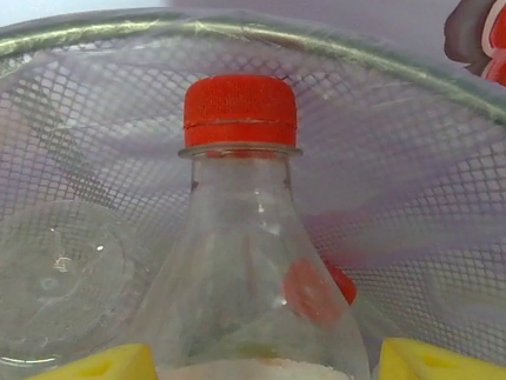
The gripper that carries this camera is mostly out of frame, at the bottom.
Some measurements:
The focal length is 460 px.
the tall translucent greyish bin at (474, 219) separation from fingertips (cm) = 6.9
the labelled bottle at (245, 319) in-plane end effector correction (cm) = left 0.4, up 0.9
